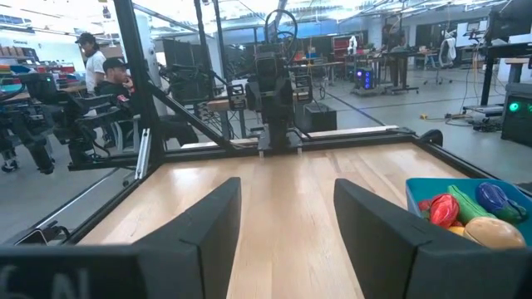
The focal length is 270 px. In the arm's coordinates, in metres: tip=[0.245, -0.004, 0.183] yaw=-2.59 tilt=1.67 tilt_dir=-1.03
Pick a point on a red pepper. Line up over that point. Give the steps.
Red pepper: pixel (444, 208)
Spot straight below the gripper: below the picture
Offset right in the picture: about 0.191 m
Offset up in the picture: about 0.189 m
Picture right, in the arm's axes = (cos(yaw), sin(yaw)) = (cos(-2.59), sin(-2.59)) = (-0.852, -0.524)
Picture up, in the arm's axes = (-sin(yaw), cos(yaw)) = (0.524, -0.852)
Move = offset right * picture right + offset up * picture up = 0.191 * (-0.852, -0.524) + 0.189 * (0.524, -0.852) = (-0.064, -0.261) m
Target = tip + move = (0.245, -0.004) + (-0.064, -0.261) = (0.181, -0.265) m
Length of the move = sqrt((-0.064)^2 + (-0.261)^2) = 0.269 m
Lined up before moving (within 0.02 m)? 0.269 >= 0.02, so no
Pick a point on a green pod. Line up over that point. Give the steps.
Green pod: pixel (475, 210)
Spot straight below the gripper: below the picture
Offset right in the picture: about 0.238 m
Offset up in the picture: about 0.199 m
Picture right, in the arm's axes = (cos(yaw), sin(yaw)) = (cos(-2.59), sin(-2.59)) = (-0.852, -0.524)
Picture up, in the arm's axes = (-sin(yaw), cos(yaw)) = (0.524, -0.852)
Move = offset right * picture right + offset up * picture up = 0.238 * (-0.852, -0.524) + 0.199 * (0.524, -0.852) = (-0.098, -0.294) m
Target = tip + move = (0.245, -0.004) + (-0.098, -0.294) = (0.147, -0.298) m
Length of the move = sqrt((-0.098)^2 + (-0.294)^2) = 0.310 m
Lined up before moving (within 0.02 m)? 0.310 >= 0.02, so no
